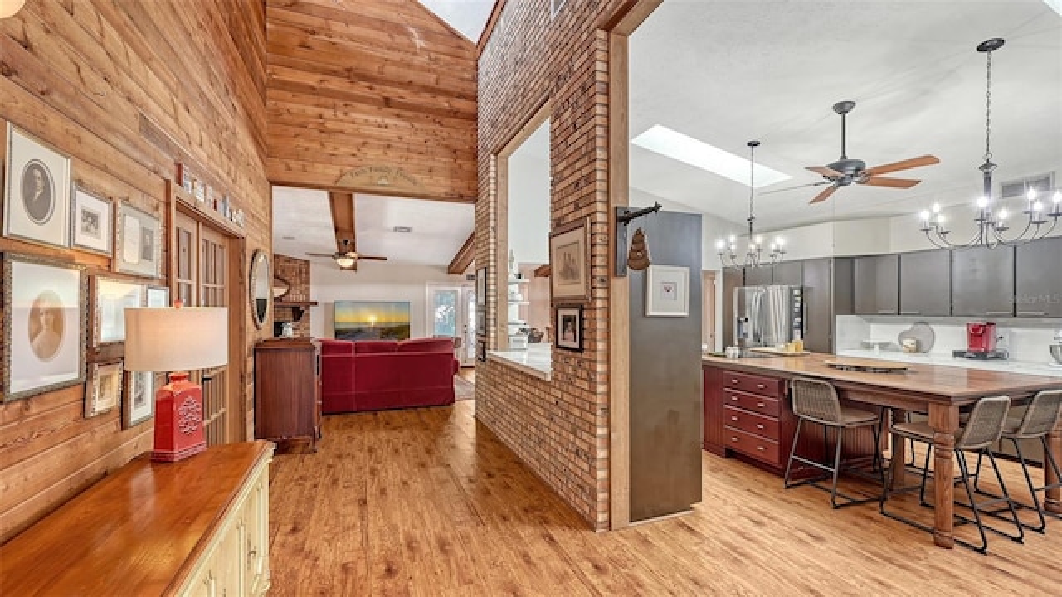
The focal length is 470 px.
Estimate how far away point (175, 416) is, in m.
1.780
